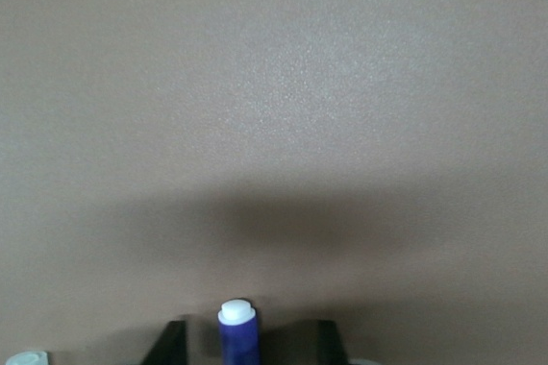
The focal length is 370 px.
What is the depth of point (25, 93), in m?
0.147
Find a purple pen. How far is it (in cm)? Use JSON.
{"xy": [239, 359], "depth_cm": 14.6}
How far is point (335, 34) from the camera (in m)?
0.134
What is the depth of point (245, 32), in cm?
13.7
